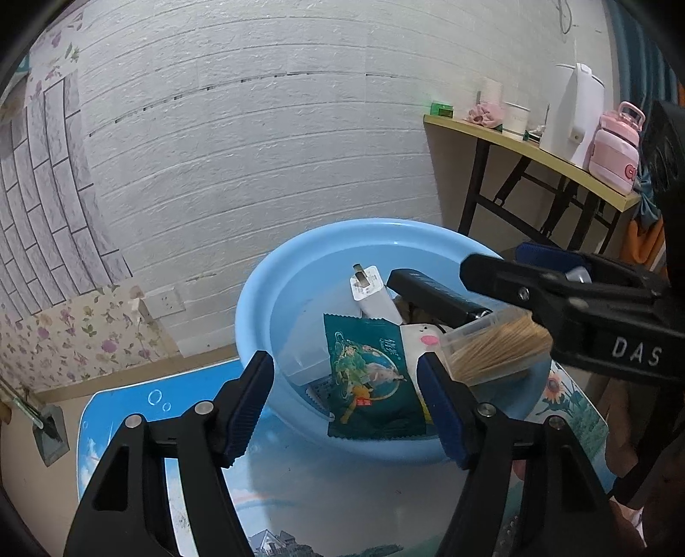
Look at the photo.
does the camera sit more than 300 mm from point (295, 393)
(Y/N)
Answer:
N
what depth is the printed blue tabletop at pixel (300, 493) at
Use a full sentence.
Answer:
In this image, the depth of the printed blue tabletop at pixel (300, 493) is roughly 157 mm.
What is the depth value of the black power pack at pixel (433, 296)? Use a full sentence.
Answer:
The black power pack at pixel (433, 296) sits 192 mm from the camera.
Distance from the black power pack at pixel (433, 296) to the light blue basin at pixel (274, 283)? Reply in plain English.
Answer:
Straight-line distance, the light blue basin at pixel (274, 283) to the black power pack at pixel (433, 296): 135 mm.
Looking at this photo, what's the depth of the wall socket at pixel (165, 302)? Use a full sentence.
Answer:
The z-distance from the camera to the wall socket at pixel (165, 302) is 638 mm.
